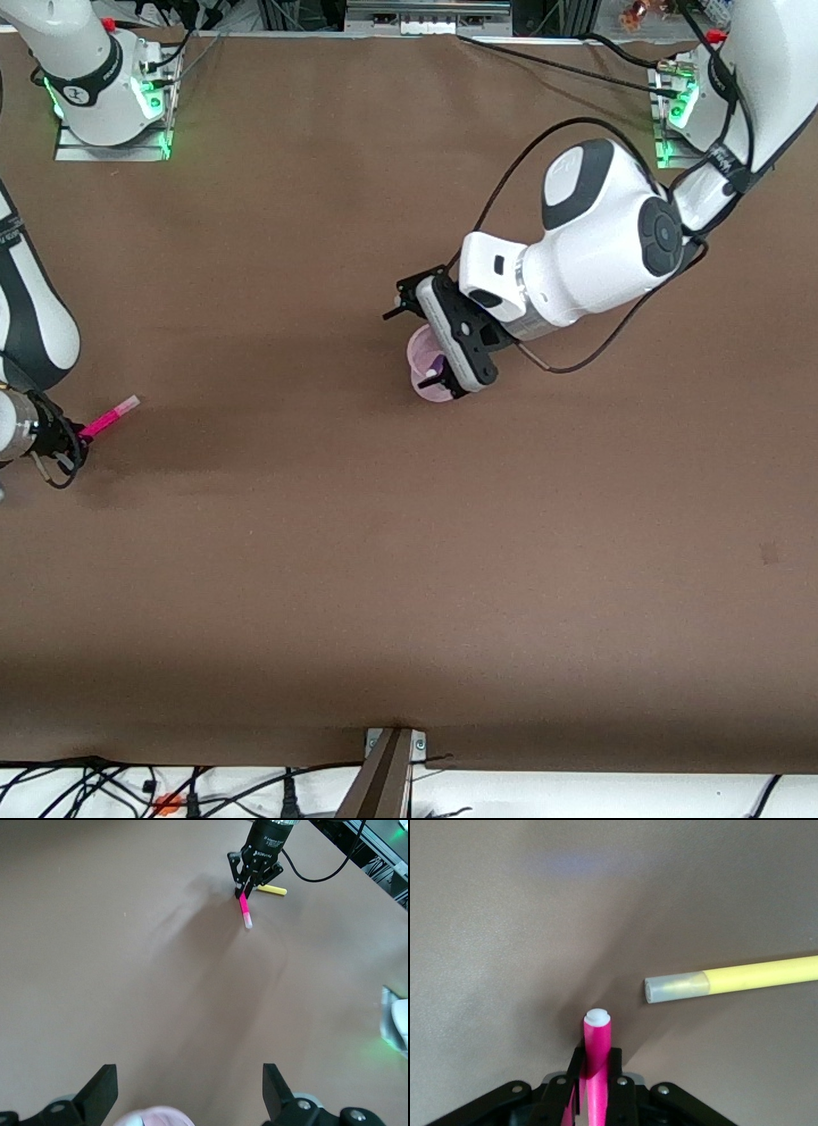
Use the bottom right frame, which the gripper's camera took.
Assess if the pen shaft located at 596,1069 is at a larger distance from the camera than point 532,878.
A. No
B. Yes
B
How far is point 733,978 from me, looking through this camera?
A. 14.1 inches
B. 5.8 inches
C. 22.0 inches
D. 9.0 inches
B
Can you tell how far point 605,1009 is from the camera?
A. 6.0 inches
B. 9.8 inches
A
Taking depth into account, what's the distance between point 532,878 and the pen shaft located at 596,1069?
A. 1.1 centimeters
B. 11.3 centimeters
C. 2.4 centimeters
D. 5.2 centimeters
B
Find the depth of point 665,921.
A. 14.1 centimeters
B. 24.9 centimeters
A
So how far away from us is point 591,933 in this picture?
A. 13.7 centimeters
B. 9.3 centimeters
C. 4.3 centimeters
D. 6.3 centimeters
A
